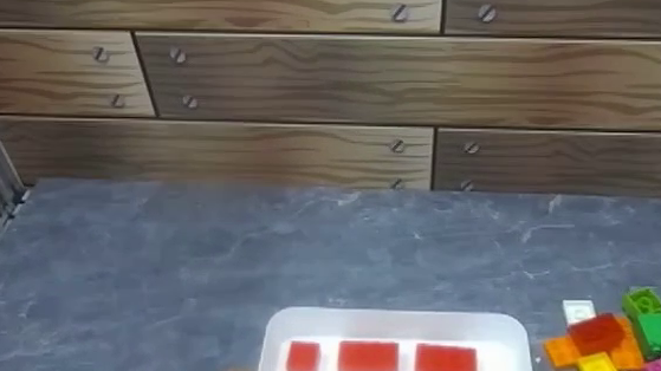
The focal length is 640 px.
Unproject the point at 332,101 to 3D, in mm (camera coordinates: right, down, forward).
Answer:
(3, -103, 789)

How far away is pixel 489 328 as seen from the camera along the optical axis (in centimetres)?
65.9

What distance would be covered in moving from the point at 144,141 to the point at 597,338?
610 mm

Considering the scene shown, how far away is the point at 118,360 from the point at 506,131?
0.52m

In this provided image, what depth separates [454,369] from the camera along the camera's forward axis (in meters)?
0.65

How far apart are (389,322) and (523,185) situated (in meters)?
0.29

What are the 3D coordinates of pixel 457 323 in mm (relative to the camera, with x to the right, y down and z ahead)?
(135, 147, 671)

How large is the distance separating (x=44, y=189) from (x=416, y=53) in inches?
21.72

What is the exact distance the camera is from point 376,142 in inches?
32.57

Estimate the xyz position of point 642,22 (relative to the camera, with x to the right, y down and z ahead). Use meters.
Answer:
(0.333, -0.174, 0.671)

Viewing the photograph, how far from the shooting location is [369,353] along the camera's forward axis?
26.31 inches

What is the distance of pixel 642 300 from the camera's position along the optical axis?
68.7 cm

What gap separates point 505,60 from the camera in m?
0.72

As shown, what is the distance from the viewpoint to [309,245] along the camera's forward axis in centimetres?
80.3

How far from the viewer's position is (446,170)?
846 millimetres

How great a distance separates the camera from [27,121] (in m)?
0.87
